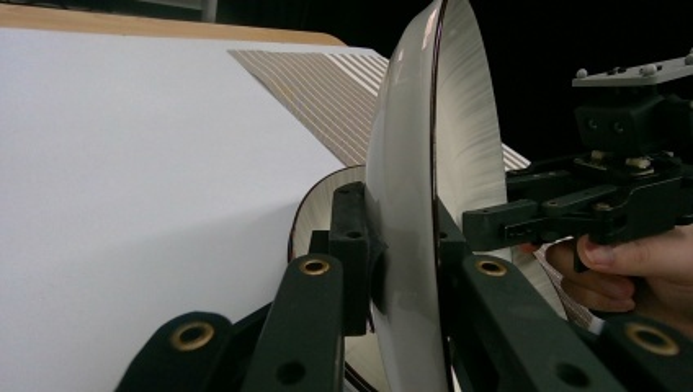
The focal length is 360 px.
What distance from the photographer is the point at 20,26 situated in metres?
0.320

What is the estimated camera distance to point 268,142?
312 millimetres

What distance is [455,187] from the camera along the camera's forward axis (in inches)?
8.34

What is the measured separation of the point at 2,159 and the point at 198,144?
0.112 meters

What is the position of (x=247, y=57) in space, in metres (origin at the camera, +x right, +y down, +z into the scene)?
(-0.117, -0.163, 0.416)

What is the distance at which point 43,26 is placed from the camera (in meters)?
0.335

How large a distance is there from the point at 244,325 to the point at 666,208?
23.2cm

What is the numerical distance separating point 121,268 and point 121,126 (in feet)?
0.419

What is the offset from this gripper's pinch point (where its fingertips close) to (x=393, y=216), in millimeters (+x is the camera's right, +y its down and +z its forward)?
(1, -3, -31)

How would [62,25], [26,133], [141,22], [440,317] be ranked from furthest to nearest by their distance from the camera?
1. [141,22]
2. [62,25]
3. [26,133]
4. [440,317]

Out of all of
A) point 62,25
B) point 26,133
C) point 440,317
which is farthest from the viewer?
point 62,25

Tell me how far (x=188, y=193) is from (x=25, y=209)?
83 mm

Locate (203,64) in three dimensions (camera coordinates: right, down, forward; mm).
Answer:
(-151, -139, 372)

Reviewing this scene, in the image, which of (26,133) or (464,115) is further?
(26,133)

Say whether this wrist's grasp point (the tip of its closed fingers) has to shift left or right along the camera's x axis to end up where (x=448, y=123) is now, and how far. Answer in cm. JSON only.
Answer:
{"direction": "right", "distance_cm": 4.7}

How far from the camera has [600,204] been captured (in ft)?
0.626

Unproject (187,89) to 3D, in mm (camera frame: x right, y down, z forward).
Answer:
(-148, -100, 327)

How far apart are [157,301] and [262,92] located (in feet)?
0.827

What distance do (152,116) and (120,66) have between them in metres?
0.080

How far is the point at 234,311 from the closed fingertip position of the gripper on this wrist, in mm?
117

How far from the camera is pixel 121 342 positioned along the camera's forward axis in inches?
6.30

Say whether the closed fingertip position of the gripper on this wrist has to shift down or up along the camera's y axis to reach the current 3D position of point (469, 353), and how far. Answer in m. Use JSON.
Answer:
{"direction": "down", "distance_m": 0.024}

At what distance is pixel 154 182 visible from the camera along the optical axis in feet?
0.769

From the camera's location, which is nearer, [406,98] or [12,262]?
[406,98]

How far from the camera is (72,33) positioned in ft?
1.076

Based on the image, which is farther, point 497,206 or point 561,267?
point 561,267

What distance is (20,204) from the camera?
190 millimetres
